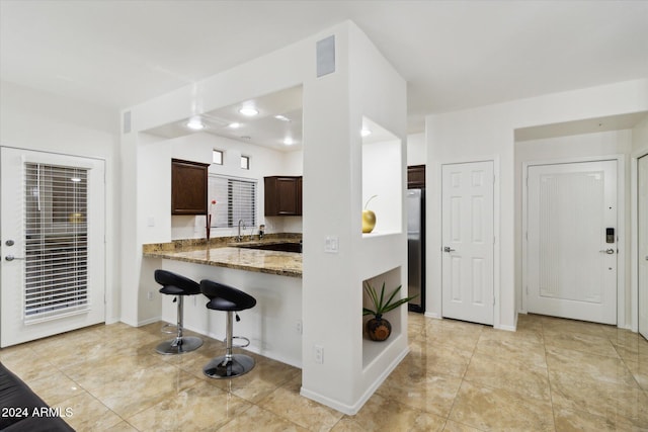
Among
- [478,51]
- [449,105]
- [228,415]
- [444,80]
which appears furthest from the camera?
[449,105]

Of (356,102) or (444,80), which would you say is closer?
(356,102)

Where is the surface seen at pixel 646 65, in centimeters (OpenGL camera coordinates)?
(299, 140, -298)

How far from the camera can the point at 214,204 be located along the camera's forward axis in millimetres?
5570

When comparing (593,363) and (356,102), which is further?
(593,363)

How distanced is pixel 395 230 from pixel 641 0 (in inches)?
93.7

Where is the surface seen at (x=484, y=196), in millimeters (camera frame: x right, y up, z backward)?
(2043, 245, -4102)

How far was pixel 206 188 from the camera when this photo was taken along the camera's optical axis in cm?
497

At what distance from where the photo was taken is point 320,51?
2.43 m

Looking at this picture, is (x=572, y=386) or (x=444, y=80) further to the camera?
(x=444, y=80)

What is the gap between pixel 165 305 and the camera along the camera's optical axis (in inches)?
168

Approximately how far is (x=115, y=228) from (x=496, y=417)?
15.0ft

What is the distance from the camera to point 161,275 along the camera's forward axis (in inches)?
130

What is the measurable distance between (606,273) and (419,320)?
241cm

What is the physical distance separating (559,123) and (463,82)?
132cm

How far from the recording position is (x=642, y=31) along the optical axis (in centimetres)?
246

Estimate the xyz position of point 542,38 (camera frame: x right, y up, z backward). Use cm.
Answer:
(174, 141, -256)

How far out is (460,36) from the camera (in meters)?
2.54

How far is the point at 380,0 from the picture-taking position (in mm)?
2119

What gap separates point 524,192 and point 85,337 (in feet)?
19.2

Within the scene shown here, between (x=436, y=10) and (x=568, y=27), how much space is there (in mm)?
1075

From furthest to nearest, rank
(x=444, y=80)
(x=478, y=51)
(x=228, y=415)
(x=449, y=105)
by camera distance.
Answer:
(x=449, y=105)
(x=444, y=80)
(x=478, y=51)
(x=228, y=415)

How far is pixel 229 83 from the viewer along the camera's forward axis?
120 inches
